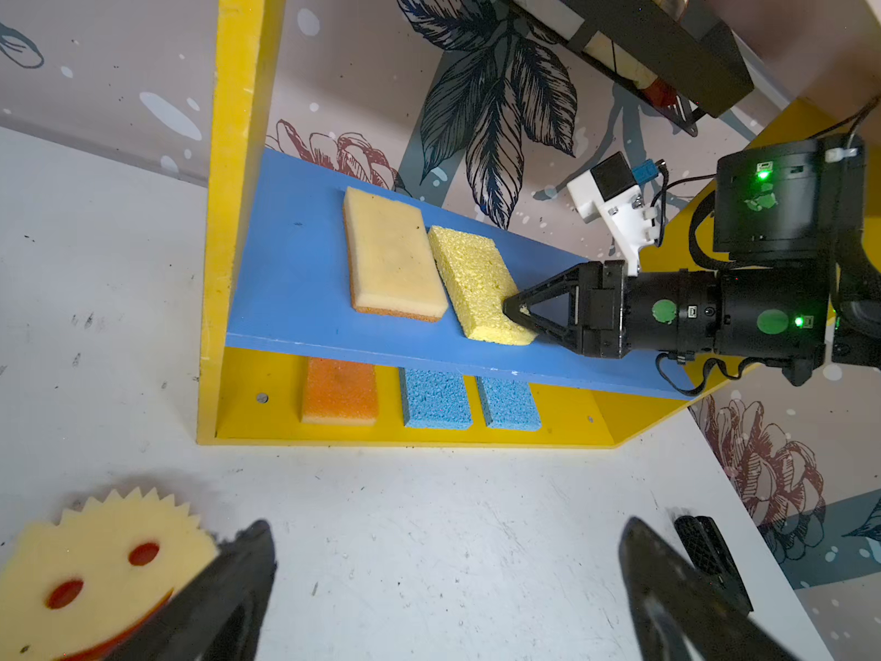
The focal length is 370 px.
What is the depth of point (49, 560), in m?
0.20
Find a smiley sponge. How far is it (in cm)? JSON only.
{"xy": [90, 577], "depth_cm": 20.8}
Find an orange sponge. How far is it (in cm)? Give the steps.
Pixel: (338, 392)
Edge pixels: (304, 389), (377, 397)
Span in pixels = √((377 - 304)² + (397 - 389)²) = 73 px
True span ≈ 6.8 cm
Depth = focal length × true span / span in pixels = 370 × 6.8 / 73 = 34.5 cm
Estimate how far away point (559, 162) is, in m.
0.59
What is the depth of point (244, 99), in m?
0.13
